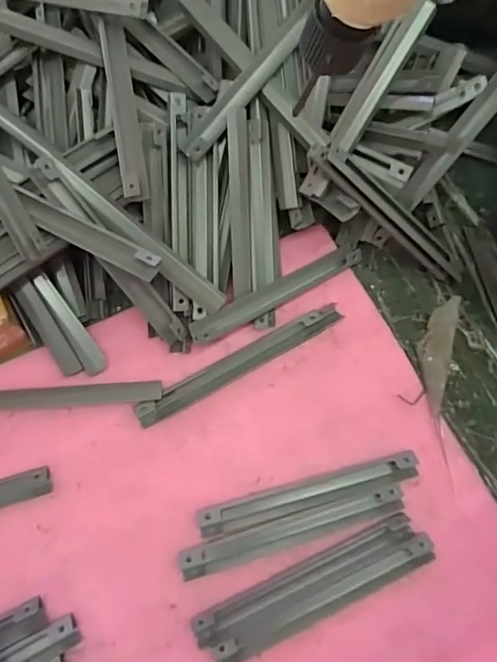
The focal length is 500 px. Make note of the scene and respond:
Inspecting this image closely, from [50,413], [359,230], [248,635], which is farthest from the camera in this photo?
[359,230]

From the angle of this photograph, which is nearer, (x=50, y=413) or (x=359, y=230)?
(x=50, y=413)

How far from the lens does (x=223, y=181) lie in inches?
13.67

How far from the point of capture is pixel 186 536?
0.331 metres

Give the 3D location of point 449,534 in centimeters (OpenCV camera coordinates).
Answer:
(12.7, 12.8, 34.1)

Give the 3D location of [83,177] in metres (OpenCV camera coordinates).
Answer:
(-0.108, -0.100, 0.316)

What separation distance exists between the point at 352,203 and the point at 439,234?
0.108 m

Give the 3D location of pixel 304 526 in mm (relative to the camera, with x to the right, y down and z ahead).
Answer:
(36, 127, 345)

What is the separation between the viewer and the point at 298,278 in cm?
38.2

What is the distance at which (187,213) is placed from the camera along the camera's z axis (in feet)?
1.145

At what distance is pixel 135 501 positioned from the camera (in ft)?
1.089

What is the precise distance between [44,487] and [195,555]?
10.6cm

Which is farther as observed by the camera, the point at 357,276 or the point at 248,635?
the point at 357,276

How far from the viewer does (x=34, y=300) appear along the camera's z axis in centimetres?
33.5

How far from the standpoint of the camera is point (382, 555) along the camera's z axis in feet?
1.099

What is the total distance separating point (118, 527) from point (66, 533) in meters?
0.034

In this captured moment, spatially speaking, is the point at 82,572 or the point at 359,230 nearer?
the point at 82,572

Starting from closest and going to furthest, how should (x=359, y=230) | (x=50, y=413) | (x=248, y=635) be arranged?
(x=248, y=635), (x=50, y=413), (x=359, y=230)

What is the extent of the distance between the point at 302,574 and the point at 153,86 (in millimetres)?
347

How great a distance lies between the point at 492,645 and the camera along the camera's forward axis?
0.324 meters

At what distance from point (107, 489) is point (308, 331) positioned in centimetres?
17.5

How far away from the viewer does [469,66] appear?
1.205 ft

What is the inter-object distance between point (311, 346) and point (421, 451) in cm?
10.1
